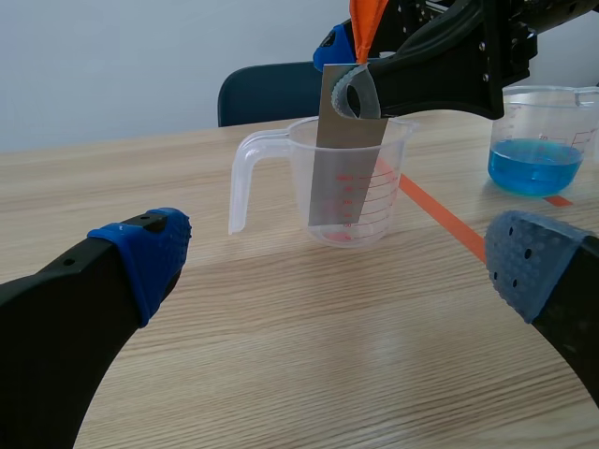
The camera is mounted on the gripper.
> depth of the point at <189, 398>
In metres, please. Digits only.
0.182
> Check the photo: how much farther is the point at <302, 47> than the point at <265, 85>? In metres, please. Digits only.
0.140
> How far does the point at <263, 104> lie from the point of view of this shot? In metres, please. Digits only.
0.704
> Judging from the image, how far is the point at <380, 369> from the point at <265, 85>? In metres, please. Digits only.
0.622
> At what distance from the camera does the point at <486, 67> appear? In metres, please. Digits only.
0.158
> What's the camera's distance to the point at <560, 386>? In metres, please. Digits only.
0.178
